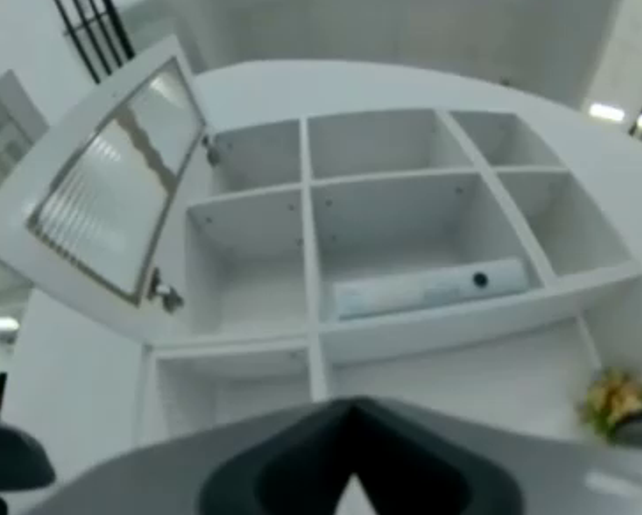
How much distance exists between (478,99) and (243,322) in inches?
65.40

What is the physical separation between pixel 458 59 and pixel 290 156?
4.739 metres

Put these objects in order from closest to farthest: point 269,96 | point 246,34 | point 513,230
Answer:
1. point 513,230
2. point 269,96
3. point 246,34

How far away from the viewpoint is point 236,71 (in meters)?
1.928

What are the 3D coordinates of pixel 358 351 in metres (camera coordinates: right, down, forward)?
(0.067, 0.174, 0.471)

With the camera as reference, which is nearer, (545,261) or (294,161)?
(545,261)

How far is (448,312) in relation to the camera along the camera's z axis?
1.165 ft

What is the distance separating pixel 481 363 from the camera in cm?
50.8

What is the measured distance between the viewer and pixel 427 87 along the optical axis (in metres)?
1.385

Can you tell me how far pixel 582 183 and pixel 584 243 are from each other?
155 millimetres

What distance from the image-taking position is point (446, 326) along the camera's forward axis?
1.309 feet

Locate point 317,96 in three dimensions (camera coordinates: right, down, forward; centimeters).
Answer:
(-3.4, -90.5, 137.9)

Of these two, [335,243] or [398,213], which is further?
[335,243]

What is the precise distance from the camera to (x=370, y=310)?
37.8 cm

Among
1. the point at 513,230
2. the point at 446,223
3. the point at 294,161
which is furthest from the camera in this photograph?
the point at 294,161

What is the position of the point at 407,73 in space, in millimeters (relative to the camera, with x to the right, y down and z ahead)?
(563, -1269, 1563)

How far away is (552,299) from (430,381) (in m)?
0.297

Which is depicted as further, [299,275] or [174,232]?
[299,275]

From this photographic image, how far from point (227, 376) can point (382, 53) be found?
482.0cm

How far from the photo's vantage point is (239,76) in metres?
1.801

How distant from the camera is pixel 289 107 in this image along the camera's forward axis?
1.326 m

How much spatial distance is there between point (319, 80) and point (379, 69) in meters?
0.458

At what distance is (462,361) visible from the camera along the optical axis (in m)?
0.518
